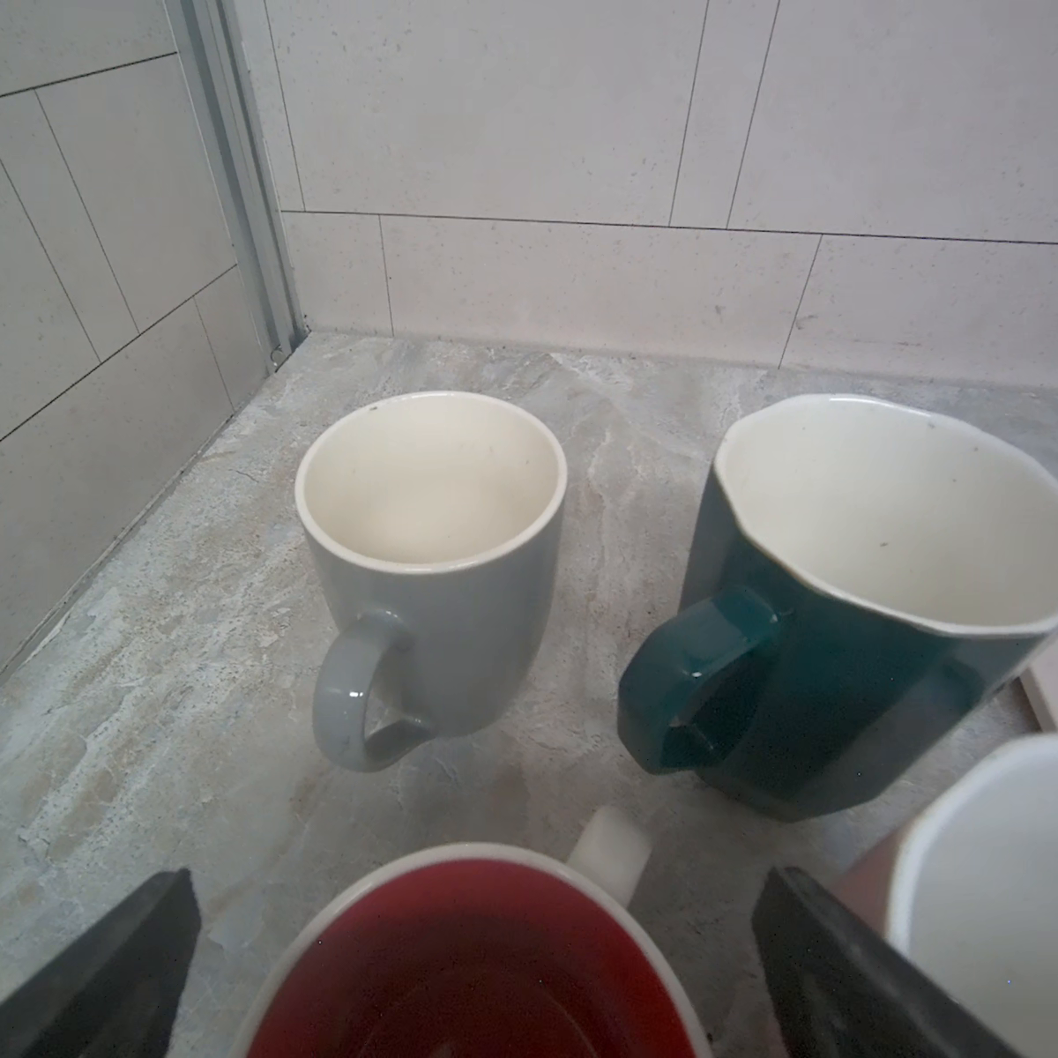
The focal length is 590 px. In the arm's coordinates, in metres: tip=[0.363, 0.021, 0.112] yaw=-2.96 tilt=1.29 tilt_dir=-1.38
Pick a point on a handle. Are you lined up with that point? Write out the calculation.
Handle: pixel (686, 696)
Spot straight below the gripper: (481, 1052)
Gap right in the image ≈ 0.048 m
Gap up in the image ≈ 0.042 m
Image right, in the arm's axes = (cos(yaw), sin(yaw)) = (cos(-2.96), sin(-2.96)) = (-0.984, -0.181)
Image up, in the arm's axes = (-sin(yaw), cos(yaw)) = (0.181, -0.984)
Move = gap right × image right + gap up × image up = 0.048 × (-0.984, -0.181) + 0.042 × (0.181, -0.984) = (-0.040, -0.050) m
New position = tip + move = (0.363, 0.021) + (-0.040, -0.050) = (0.323, -0.029) m
Distance to move = √((-0.040)² + (-0.050)²) = 0.064 m
Lined up (within 0.02 m)? 0.064 ≥ 0.02, so no
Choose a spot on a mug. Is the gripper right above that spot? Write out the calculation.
Mug: pixel (897, 556)
Spot straight below the gripper: (481, 1052)
Gap right in the image ≈ 0.130 m
Gap up in the image ≈ 0.096 m
Image right, in the arm's axes = (cos(yaw), sin(yaw)) = (cos(-2.96), sin(-2.96)) = (-0.984, -0.181)
Image up, in the arm's axes = (-sin(yaw), cos(yaw)) = (0.181, -0.984)
Move = gap right × image right + gap up × image up = 0.130 × (-0.984, -0.181) + 0.096 × (0.181, -0.984) = (-0.111, -0.118) m
New position = tip + move = (0.363, 0.021) + (-0.111, -0.118) = (0.252, -0.097) m
Distance to move = √((-0.111)² + (-0.118)²) = 0.162 m
Lined up (within 0.02 m)? 0.162 ≥ 0.02, so no
